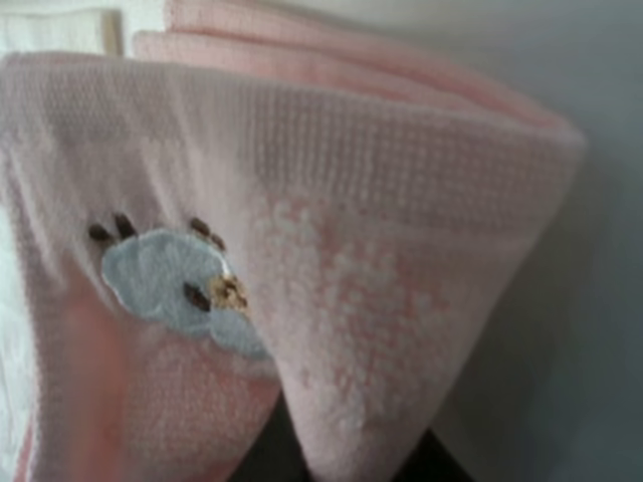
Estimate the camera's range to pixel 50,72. Around 0.120 m.
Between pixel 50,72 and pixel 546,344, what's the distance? Around 0.107 m.
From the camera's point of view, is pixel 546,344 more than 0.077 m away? Yes.
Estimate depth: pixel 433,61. Around 0.112 m.
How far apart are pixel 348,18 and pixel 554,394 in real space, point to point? Around 0.085 m.
